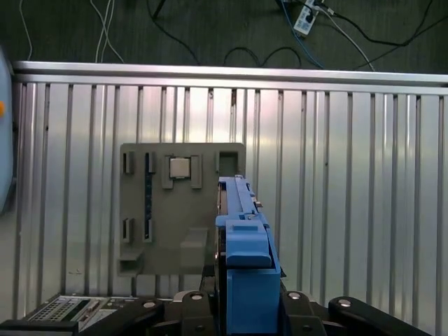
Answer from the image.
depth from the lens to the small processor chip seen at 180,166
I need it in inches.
17.9 in
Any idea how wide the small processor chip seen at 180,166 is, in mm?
33 mm
